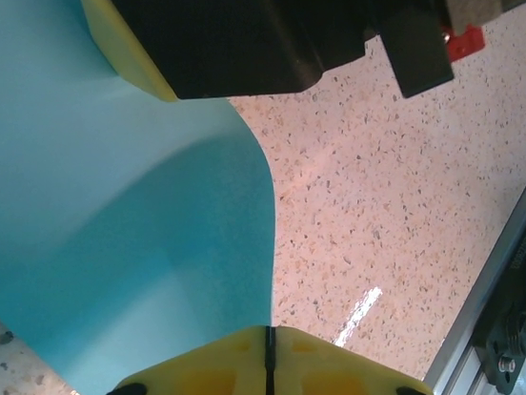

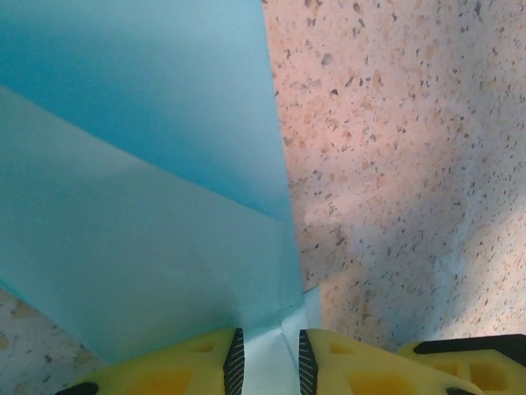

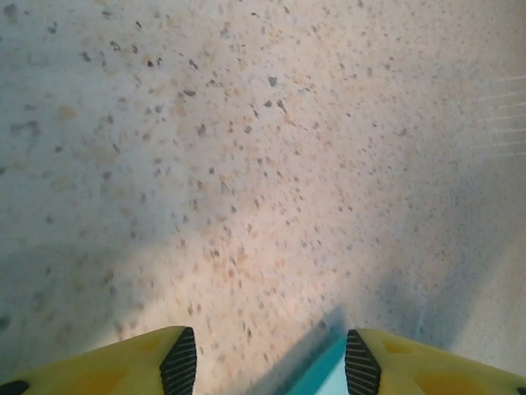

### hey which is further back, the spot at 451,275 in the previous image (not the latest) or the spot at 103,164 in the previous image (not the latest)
the spot at 451,275 in the previous image (not the latest)

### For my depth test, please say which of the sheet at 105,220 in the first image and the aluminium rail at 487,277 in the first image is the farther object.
the aluminium rail

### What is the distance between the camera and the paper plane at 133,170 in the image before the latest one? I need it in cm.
7 centimeters

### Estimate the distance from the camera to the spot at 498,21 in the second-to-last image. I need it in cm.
13 centimeters

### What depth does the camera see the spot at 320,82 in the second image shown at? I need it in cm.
9 centimeters

